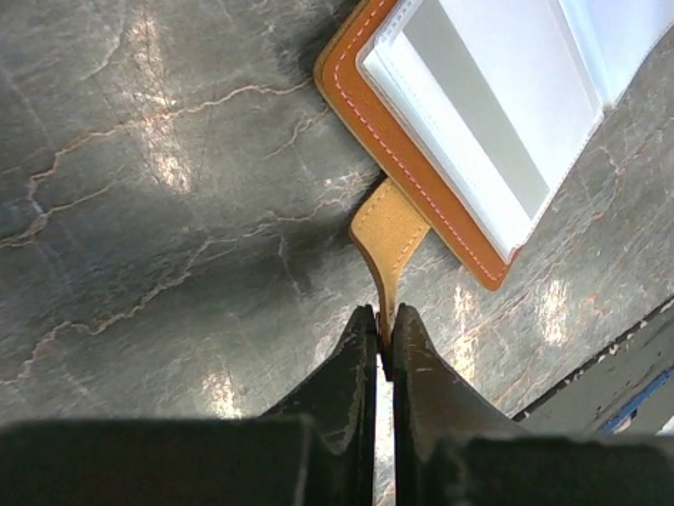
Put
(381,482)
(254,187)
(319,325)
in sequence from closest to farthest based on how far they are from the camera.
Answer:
(381,482), (254,187), (319,325)

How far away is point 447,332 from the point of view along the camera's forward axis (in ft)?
0.637

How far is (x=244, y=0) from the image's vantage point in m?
0.116

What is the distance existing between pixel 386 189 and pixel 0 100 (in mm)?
87

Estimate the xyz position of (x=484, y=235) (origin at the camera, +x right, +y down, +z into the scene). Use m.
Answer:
(0.046, -0.006, 0.169)

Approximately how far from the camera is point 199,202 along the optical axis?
0.125 metres

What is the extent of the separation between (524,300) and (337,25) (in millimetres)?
136

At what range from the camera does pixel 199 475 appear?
0.033 m

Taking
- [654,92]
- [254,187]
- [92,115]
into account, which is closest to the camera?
[92,115]

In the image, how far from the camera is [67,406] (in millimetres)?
124

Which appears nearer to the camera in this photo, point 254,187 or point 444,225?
point 254,187

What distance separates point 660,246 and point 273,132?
24.3cm

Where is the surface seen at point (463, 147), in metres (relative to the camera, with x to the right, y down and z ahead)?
(0.035, -0.029, 0.152)

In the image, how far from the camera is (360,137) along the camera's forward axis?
13.2cm

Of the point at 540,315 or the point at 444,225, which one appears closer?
the point at 444,225

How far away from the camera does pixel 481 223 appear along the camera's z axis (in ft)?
0.548

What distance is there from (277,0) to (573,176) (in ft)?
0.458

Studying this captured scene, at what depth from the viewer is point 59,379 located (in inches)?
4.75

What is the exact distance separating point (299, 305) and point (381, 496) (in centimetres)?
7.5

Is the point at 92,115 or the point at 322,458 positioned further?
the point at 92,115

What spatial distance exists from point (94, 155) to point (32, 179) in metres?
0.011

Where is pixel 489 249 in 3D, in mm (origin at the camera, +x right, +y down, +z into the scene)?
(48, -1, 173)

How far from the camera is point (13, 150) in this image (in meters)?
0.102
